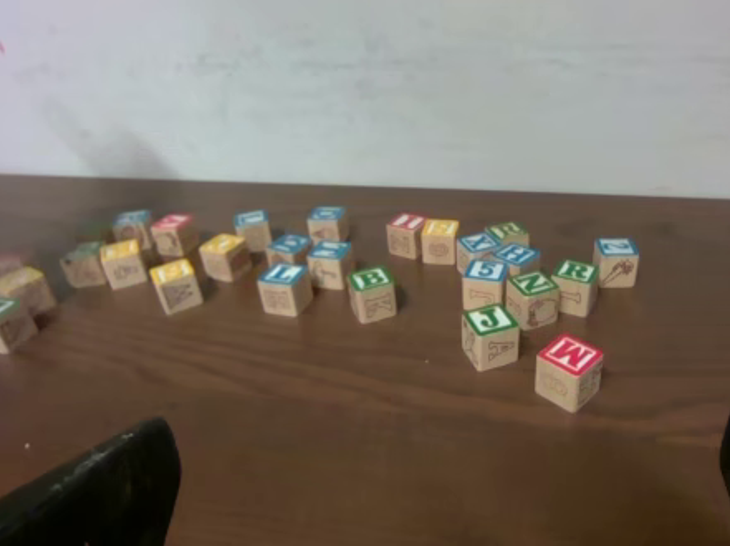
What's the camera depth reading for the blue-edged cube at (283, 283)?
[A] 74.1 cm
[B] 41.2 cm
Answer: B
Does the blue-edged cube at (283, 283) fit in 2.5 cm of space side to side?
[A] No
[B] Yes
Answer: A
